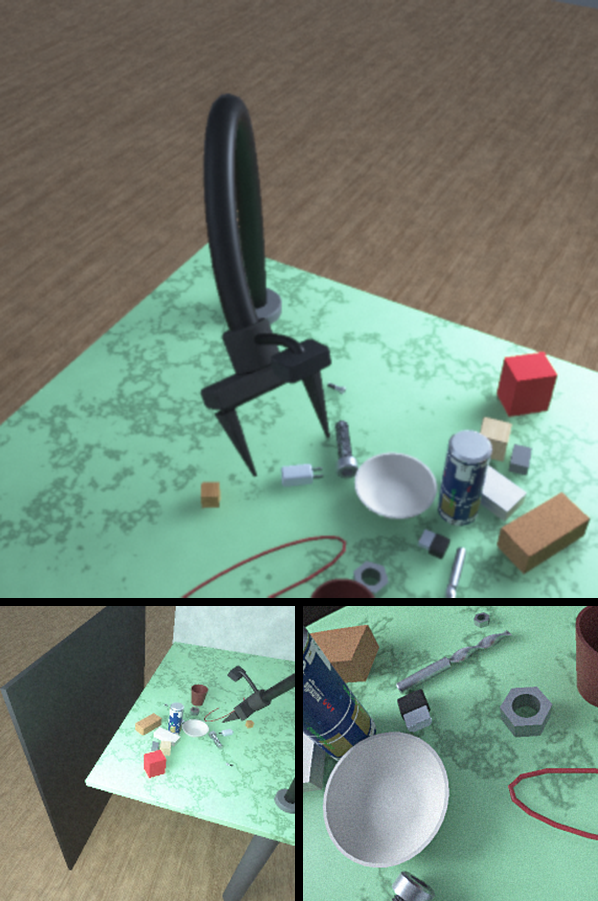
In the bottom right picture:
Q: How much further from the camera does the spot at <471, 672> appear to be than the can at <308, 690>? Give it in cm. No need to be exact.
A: The spot at <471, 672> is 11 cm farther back.
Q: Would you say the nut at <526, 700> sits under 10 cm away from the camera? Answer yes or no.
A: no
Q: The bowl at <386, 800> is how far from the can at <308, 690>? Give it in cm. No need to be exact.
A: Around 11 cm, point to point.
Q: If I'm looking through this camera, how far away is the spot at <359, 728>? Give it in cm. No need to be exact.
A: It's roughly 27 cm from the lens.
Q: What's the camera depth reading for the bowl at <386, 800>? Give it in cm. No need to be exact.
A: About 27 cm from the camera.
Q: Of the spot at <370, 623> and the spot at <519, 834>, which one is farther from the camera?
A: That's the spot at <370, 623>.
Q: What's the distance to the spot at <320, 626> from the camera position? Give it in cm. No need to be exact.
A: Approximately 40 cm.
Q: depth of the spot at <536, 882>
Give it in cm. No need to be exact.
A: It's about 22 cm away.
